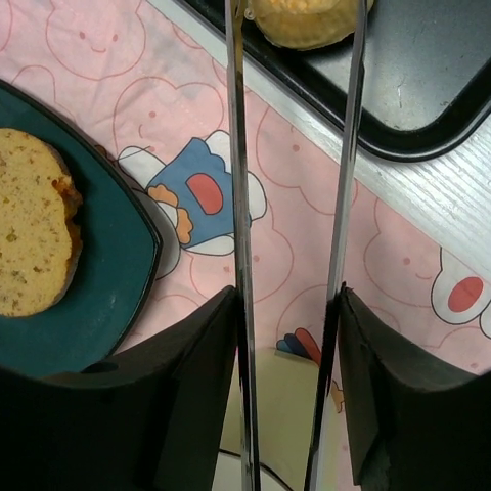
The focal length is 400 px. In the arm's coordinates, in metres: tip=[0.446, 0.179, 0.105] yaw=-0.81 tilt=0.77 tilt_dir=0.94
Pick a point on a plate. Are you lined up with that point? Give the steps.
Plate: pixel (76, 332)
Spot straight below the gripper: (319, 260)
Gap right in the picture ≈ -0.157 m
Gap up in the picture ≈ -0.052 m
Picture right, in the arm's axes = (cos(yaw), sin(yaw)) = (cos(-0.81), sin(-0.81)) = (0.689, -0.724)
Picture up, in the arm's axes = (-sin(yaw), cos(yaw)) = (0.724, 0.689)
Move = gap right · picture right + gap up · picture up = -0.157 · (0.689, -0.724) + (-0.052) · (0.724, 0.689) = (-0.146, 0.078) m
Goal = tip + move = (0.446, 0.179) + (-0.146, 0.078) = (0.300, 0.257) m
Distance to move = √((-0.146)² + 0.078²) = 0.166 m
Lined up (within 0.02 m)? 0.166 ≥ 0.02, so no
